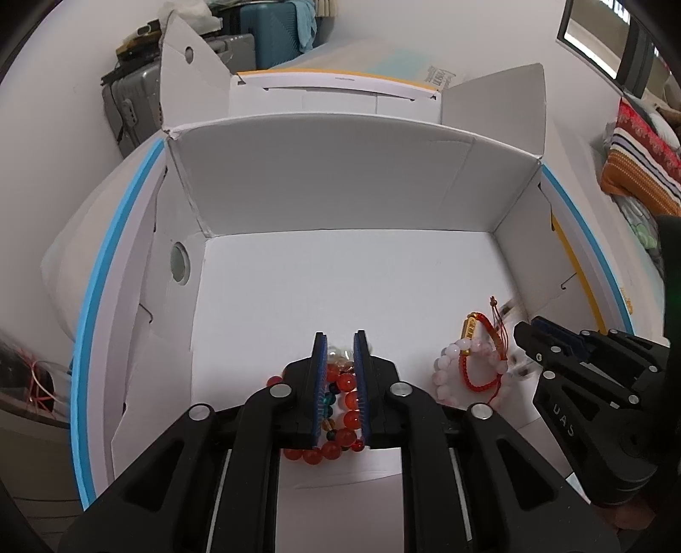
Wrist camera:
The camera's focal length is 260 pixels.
farther target (the spot at pixel (510, 337), the spot at pixel (471, 88)): the spot at pixel (471, 88)
the spot at pixel (447, 119) compared to the spot at pixel (290, 182), nearer: the spot at pixel (290, 182)
dist the spot at pixel (476, 186) to the spot at pixel (360, 222): 12.1 centimeters
the spot at pixel (456, 166) camera depth: 19.6 centimeters
